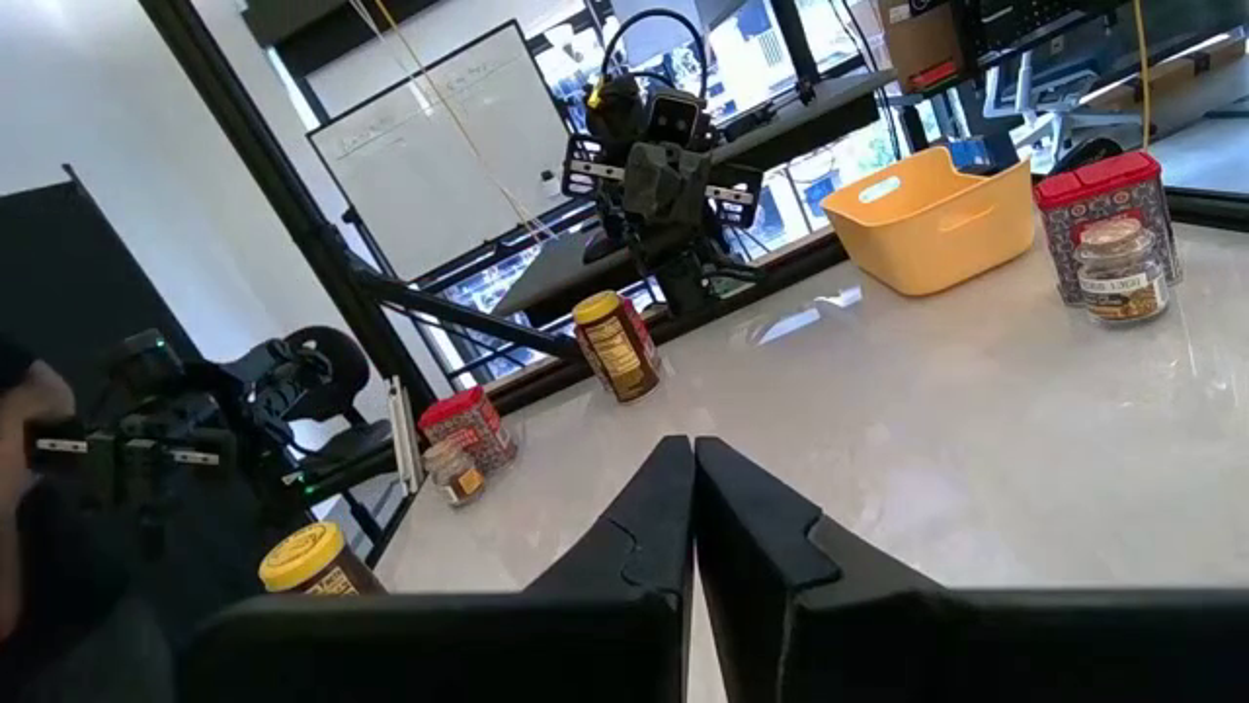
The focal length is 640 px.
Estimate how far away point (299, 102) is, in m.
2.16
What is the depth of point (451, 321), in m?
0.79
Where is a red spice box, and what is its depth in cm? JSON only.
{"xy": [1107, 192], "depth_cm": 39.2}
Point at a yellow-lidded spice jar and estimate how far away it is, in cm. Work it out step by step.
Pixel: (613, 338)
Endpoints: (593, 298), (642, 396)
Apparent size = sqrt((642 - 593)^2 + (396 - 298)^2) = 110 px
True size ≈ 10.9 cm
Distance from the camera = focal length * true size / apparent size = 640 * 10.9 / 110 = 63.4 cm
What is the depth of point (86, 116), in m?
1.72
